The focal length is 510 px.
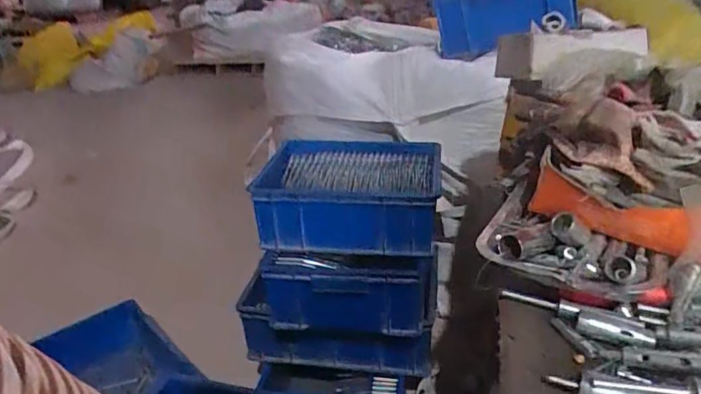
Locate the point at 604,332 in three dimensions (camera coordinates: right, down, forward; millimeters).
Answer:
(246, 131, 497)

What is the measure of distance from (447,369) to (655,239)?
0.75 metres

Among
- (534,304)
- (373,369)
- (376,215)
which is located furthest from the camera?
(373,369)

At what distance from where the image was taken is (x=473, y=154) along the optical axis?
3.744 ft

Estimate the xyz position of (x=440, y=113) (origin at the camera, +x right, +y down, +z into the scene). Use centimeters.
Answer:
(18.7, -17.3, 106.8)

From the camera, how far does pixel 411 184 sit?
1009mm

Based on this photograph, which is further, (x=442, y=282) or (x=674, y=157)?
(x=442, y=282)

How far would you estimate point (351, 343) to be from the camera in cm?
99.1

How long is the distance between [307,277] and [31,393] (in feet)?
2.17

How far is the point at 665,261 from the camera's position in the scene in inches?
20.57

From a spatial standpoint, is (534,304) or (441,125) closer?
(534,304)

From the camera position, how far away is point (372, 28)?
1599 millimetres

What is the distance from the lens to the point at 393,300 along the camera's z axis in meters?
0.92

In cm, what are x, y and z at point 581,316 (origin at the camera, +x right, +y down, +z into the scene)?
(23.1, 12.0, 51.3)

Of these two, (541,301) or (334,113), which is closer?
(541,301)

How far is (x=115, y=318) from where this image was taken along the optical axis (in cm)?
118.2

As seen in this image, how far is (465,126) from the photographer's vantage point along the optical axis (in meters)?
1.09

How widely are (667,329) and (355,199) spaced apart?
496 mm

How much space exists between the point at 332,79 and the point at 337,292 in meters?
0.55

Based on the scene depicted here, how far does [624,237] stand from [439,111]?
58.1cm

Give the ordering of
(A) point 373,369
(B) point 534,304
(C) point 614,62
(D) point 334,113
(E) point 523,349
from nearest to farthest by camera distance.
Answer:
(E) point 523,349 < (B) point 534,304 < (C) point 614,62 < (A) point 373,369 < (D) point 334,113

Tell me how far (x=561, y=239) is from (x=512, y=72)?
0.34m

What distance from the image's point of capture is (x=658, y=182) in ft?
1.76
